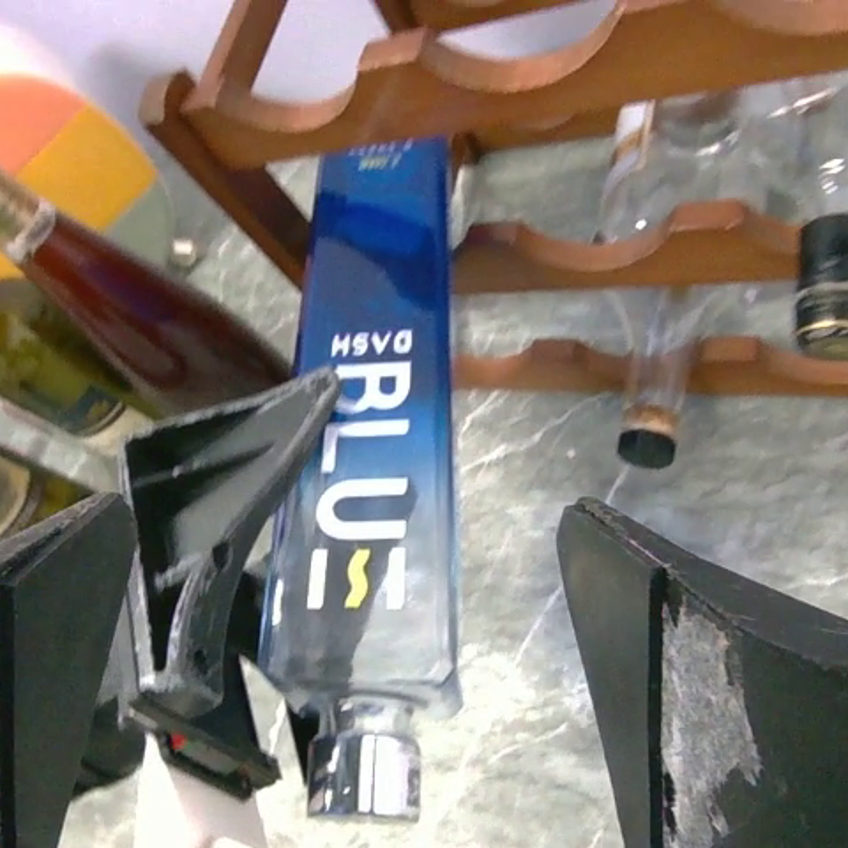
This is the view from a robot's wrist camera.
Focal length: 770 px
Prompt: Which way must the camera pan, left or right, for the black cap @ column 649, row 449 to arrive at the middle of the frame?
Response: Right

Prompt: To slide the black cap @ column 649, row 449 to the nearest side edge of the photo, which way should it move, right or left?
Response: Right

